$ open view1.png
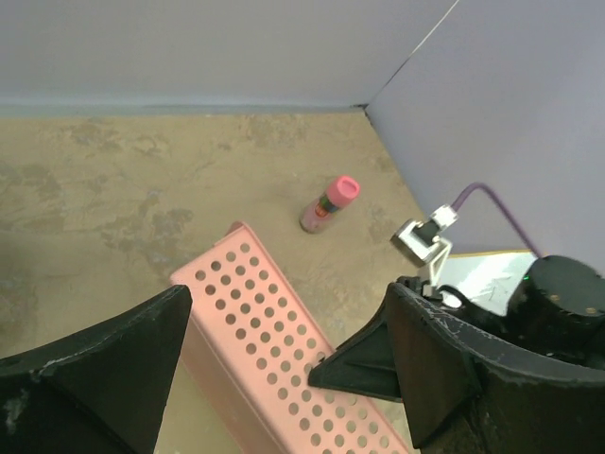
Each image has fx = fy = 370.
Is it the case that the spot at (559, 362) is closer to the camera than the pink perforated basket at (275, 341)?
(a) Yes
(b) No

(a) Yes

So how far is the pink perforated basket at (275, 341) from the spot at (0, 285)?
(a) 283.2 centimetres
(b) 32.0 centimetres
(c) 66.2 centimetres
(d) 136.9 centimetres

(b) 32.0 centimetres

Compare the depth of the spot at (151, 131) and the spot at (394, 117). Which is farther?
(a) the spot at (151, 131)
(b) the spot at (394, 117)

(b) the spot at (394, 117)

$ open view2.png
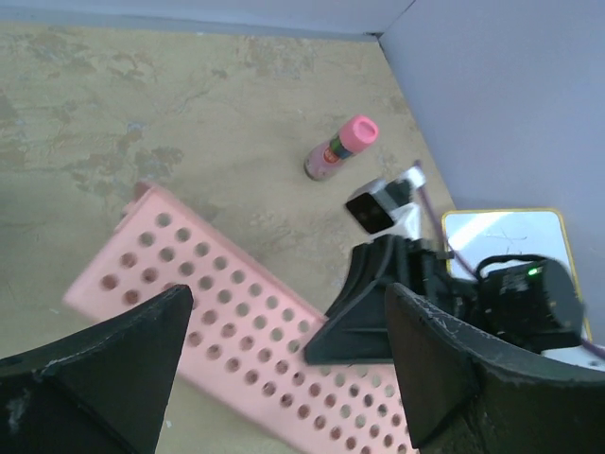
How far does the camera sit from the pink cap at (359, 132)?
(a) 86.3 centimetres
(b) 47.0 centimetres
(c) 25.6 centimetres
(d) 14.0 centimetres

(b) 47.0 centimetres

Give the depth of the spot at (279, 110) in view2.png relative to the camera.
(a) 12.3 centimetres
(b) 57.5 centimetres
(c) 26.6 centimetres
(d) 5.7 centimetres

(b) 57.5 centimetres

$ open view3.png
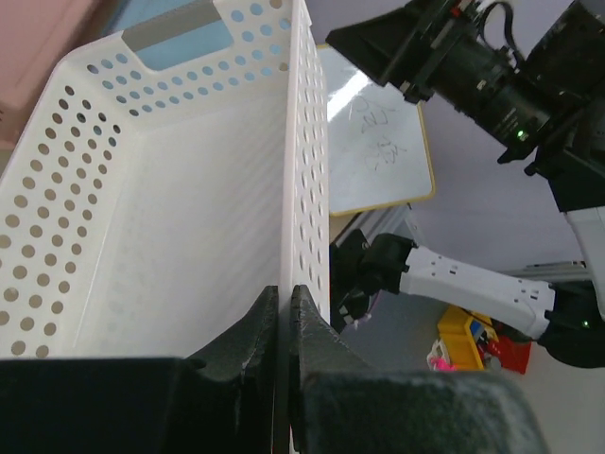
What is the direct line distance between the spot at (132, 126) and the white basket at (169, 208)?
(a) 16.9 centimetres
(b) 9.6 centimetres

(b) 9.6 centimetres

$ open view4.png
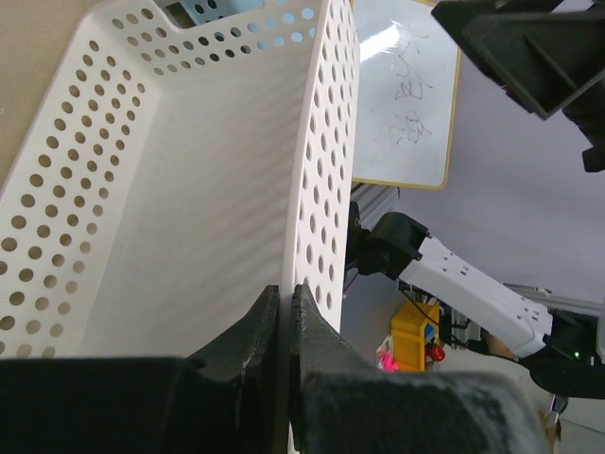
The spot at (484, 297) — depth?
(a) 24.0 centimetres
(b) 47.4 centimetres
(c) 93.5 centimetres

(b) 47.4 centimetres

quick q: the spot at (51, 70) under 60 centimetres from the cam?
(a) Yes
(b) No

(a) Yes

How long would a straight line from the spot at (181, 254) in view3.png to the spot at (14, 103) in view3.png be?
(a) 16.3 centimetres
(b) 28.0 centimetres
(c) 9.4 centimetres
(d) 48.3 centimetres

(b) 28.0 centimetres

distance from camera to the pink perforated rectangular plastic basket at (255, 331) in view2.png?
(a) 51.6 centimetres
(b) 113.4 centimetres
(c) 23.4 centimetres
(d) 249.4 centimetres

(c) 23.4 centimetres

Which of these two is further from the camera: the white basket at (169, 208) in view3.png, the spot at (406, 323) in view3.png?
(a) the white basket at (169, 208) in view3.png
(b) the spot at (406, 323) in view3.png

(b) the spot at (406, 323) in view3.png

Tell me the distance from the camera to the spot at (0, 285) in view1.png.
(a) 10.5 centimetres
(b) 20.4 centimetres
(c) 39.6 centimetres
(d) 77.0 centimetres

(c) 39.6 centimetres

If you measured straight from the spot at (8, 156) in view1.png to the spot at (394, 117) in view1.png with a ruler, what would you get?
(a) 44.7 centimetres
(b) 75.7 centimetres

(b) 75.7 centimetres

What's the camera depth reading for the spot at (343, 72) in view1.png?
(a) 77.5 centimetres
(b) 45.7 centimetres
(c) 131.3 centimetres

(a) 77.5 centimetres

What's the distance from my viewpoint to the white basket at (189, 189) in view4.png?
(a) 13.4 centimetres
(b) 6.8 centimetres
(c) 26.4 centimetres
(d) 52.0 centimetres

(c) 26.4 centimetres

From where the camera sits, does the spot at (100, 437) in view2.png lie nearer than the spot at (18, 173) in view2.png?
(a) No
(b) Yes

(b) Yes

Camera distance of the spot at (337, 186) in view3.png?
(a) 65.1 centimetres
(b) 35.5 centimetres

(a) 65.1 centimetres

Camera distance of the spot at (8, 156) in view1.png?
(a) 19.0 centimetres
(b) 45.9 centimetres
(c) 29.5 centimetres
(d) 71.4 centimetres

(b) 45.9 centimetres

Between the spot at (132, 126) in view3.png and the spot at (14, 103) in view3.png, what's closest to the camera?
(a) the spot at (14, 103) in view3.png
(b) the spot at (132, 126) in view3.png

(b) the spot at (132, 126) in view3.png

